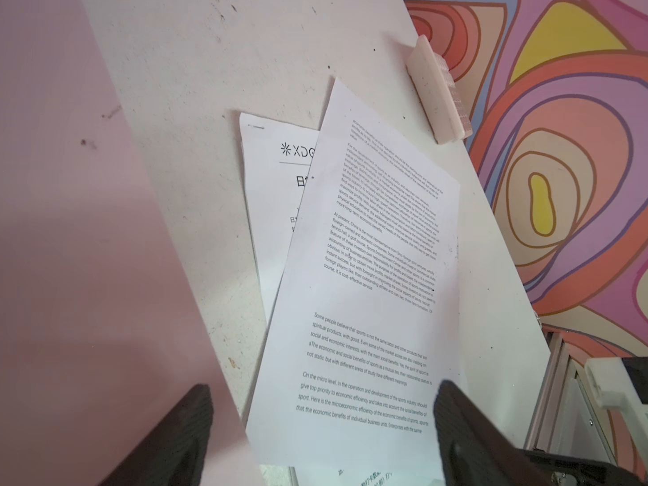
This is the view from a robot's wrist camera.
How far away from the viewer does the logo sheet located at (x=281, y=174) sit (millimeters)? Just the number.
230
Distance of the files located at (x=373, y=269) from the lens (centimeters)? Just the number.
27.3
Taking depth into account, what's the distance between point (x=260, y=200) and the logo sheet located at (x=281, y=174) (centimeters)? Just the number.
3.0
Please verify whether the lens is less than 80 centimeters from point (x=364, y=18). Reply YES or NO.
YES
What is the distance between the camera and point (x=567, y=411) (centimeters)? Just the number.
46.4
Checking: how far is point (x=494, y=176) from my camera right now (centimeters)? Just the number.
49.1
